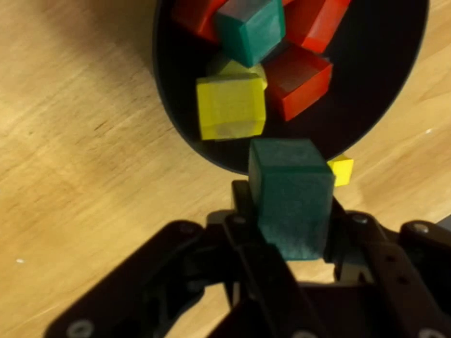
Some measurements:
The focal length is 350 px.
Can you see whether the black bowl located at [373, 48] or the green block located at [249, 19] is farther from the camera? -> the black bowl
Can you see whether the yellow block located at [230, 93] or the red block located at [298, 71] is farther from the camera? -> the red block
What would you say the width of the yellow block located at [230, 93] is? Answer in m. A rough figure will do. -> approx. 0.04 m
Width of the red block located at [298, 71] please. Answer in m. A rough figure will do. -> approx. 0.05 m
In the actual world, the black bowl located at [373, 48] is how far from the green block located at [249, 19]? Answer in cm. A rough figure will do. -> approx. 12 cm
